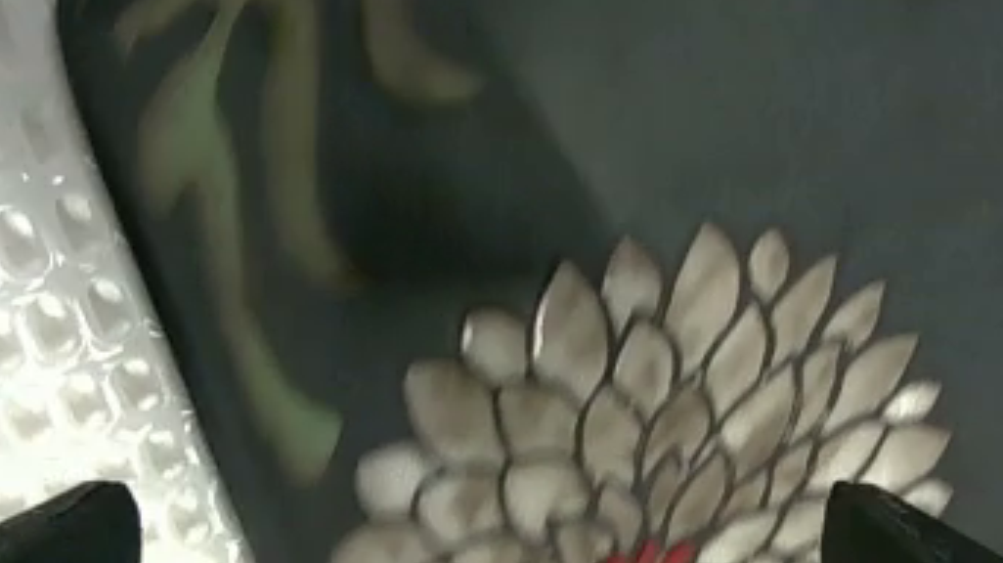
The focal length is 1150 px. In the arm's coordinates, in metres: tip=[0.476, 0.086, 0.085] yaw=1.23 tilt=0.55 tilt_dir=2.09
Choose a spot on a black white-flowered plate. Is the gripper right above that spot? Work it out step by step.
Black white-flowered plate: pixel (737, 92)
Going straight down, the gripper lands at: (433, 440)
Offset right in the image ≈ 0.046 m
Offset up in the image ≈ 0.046 m
Image right, in the arm's axes = (cos(yaw), sin(yaw)) = (cos(1.23), sin(1.23)) = (0.334, 0.942)
Image up, in the arm's axes = (-sin(yaw), cos(yaw)) = (-0.942, 0.334)
Move = offset right · image right + offset up · image up = 0.046 · (0.334, 0.942) + 0.046 · (-0.942, 0.334) = (-0.028, 0.059) m
Goal = tip + move = (0.476, 0.086) + (-0.028, 0.059) = (0.448, 0.145) m
Length of the move = √((-0.028)² + 0.059²) = 0.065 m
Lined up (within 0.02 m)? 0.065 ≥ 0.02, so no
